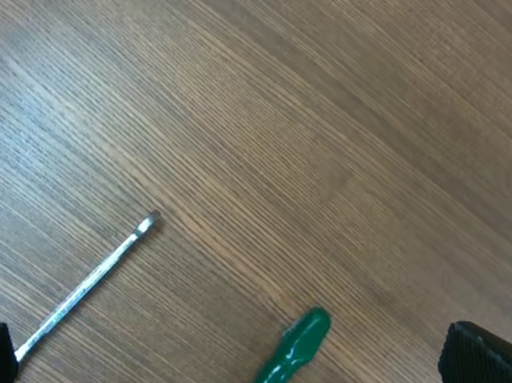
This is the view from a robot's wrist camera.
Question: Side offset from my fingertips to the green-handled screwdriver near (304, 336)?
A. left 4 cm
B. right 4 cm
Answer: B. right 4 cm

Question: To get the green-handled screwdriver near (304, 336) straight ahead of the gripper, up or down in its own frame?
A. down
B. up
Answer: A. down

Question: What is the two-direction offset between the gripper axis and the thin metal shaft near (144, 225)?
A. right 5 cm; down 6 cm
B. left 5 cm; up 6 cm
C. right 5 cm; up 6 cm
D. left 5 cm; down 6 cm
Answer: D. left 5 cm; down 6 cm

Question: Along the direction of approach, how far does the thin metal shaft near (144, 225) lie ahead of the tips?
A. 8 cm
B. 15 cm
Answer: B. 15 cm

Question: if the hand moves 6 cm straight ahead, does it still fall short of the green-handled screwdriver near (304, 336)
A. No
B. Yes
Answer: B. Yes

